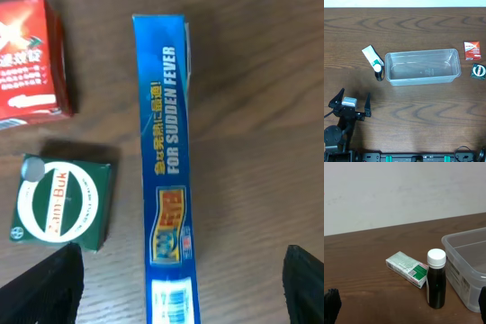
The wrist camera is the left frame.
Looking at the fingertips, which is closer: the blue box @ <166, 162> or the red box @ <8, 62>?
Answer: the blue box
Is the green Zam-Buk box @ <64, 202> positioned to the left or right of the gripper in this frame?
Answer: left
